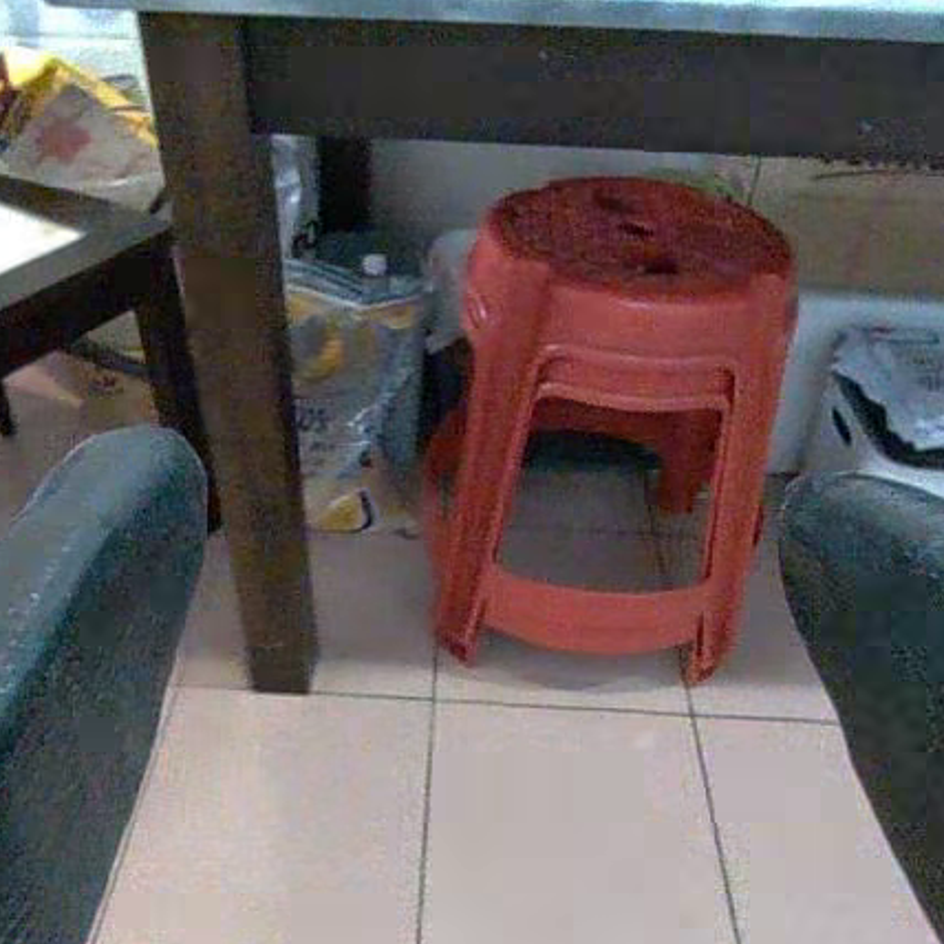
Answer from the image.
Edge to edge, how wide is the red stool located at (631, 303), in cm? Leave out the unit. 28.1
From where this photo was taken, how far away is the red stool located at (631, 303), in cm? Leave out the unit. 72.5
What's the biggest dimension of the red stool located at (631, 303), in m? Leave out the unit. 0.474
